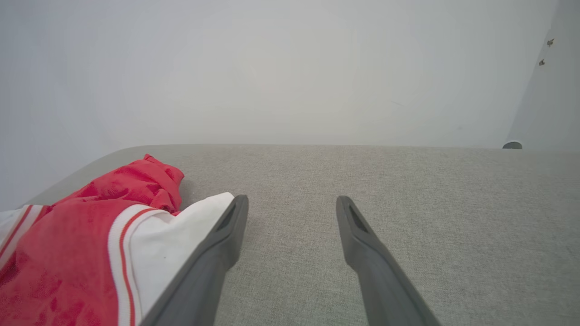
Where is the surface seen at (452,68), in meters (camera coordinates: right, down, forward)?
(0.330, -0.188, 0.442)

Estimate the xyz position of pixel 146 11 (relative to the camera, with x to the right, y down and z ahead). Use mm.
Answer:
(-338, -354, 513)

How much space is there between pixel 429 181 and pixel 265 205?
7.75 inches

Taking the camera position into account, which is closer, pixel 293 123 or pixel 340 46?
pixel 340 46

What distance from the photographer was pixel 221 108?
0.616m

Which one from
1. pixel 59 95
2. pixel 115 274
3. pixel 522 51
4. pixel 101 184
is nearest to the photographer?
pixel 115 274

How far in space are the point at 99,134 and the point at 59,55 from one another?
0.272 metres

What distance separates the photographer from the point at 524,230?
19.1 centimetres

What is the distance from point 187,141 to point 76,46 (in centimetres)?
40.5

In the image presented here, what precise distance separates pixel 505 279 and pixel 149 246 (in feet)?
0.852

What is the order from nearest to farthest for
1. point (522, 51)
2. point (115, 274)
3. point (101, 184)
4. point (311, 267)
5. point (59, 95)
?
point (115, 274)
point (311, 267)
point (101, 184)
point (522, 51)
point (59, 95)

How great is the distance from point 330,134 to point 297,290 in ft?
1.488

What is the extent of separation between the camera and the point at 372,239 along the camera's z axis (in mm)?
80

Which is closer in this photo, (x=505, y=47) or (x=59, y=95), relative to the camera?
(x=505, y=47)

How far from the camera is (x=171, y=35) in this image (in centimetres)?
53.2

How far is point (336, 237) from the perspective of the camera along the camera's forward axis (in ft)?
0.695

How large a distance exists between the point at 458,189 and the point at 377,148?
0.439ft

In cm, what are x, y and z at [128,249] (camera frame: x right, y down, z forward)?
(-10.9, 6.0, 14.9)

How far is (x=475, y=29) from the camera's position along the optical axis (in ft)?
1.304

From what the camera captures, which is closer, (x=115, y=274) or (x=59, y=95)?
(x=115, y=274)

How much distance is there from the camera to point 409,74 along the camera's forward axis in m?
0.466

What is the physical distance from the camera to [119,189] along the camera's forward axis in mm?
229

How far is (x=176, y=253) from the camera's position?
153mm
